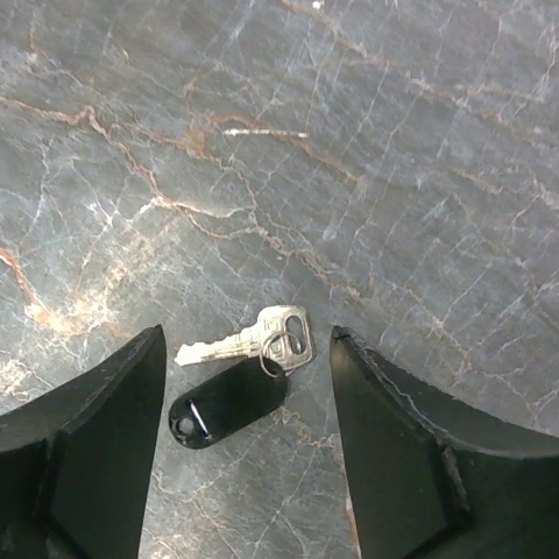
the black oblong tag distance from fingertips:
49 mm
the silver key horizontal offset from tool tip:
6 mm right
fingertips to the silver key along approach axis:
24 mm
